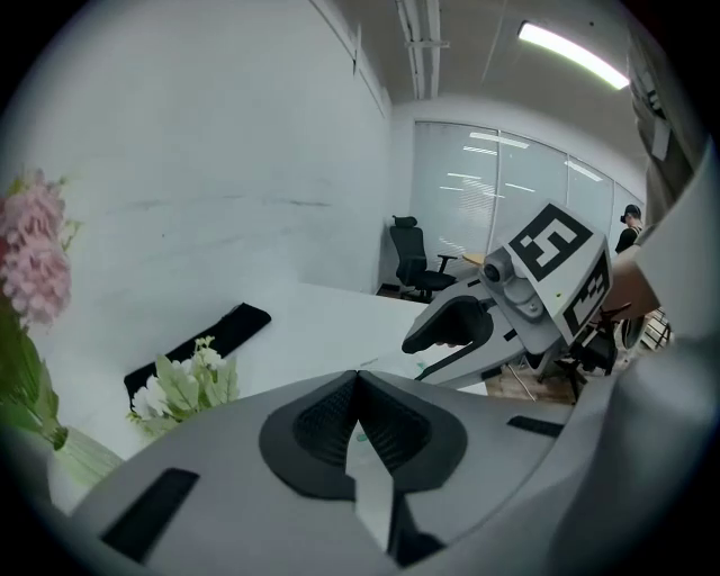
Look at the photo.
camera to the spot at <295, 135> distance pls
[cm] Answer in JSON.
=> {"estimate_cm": 43.7}
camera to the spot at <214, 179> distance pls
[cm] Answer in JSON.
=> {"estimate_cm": 26.4}
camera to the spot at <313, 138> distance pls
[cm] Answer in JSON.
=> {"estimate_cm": 52.4}
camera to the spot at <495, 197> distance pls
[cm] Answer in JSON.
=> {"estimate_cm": 149.5}
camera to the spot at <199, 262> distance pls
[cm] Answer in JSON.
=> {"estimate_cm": 28.0}
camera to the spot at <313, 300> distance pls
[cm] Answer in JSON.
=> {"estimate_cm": 50.9}
